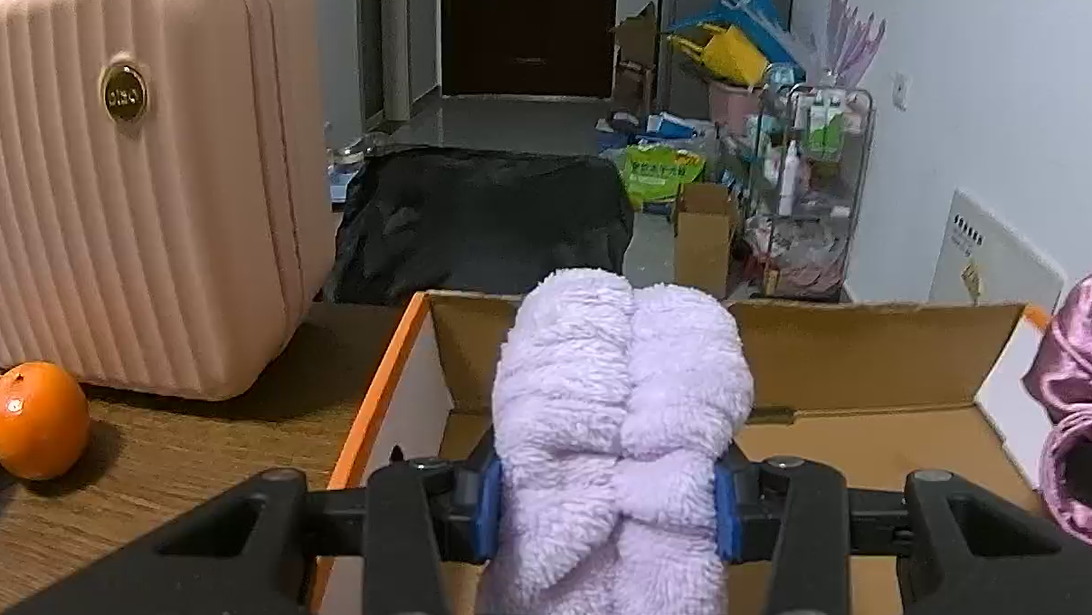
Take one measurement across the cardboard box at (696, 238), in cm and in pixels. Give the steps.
Physical span ≈ 17.3 cm
Opposite edges: (675, 235), (731, 243)
Span in the image = √((731 - 675)² + (243 - 235)²) = 57 px
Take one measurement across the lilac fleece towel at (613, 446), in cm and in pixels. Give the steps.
Physical span ≈ 4.4 cm
Opposite edges: (497, 439), (721, 454)
Span in the image = √((721 - 497)² + (454 - 439)²) = 225 px
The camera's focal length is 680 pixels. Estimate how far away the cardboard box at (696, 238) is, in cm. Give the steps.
Depth = focal length × physical span / span in the image = 680 × 17.3 / 57 = 206.4 cm
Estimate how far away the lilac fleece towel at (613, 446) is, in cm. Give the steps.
Depth = focal length × physical span / span in the image = 680 × 4.4 / 225 = 13.3 cm
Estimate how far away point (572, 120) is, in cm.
414.6
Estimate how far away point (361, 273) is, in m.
1.108
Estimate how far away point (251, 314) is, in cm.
30.9
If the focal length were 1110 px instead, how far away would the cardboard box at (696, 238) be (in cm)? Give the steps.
Depth = focal length × physical span / span in the image = 1110 × 17.3 / 57 = 336.9 cm
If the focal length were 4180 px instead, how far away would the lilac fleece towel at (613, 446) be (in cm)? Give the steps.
Depth = focal length × physical span / span in the image = 4180 × 4.4 / 225 = 81.7 cm
